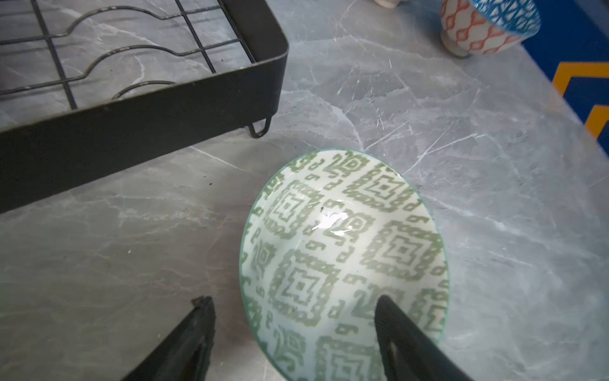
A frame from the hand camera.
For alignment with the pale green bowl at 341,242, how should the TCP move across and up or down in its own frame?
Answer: 3.7 centimeters to the right; 2.7 centimeters down
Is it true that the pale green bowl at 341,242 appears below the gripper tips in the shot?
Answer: no
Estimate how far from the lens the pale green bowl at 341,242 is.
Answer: 17.1 centimeters
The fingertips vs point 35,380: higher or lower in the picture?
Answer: higher
